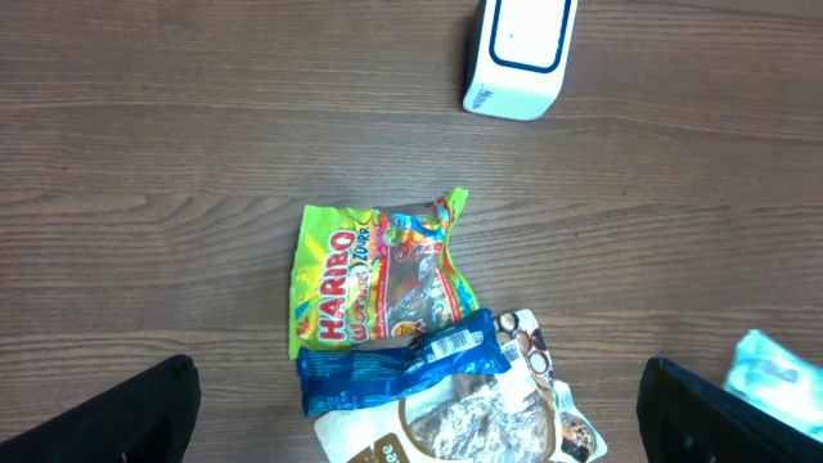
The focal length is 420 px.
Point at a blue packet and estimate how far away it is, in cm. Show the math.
Position in the image: (352, 380)
Edge pixels: (302, 385), (496, 343)
Apparent size = √((496 − 302)² + (385 − 343)²) = 198 px
True size ≈ 17.7 cm
Depth = focal length × true size ÷ apparent size = 420 × 17.7 ÷ 198 = 37.5 cm
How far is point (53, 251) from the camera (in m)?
0.36
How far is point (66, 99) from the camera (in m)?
0.38
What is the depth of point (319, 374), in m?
0.36
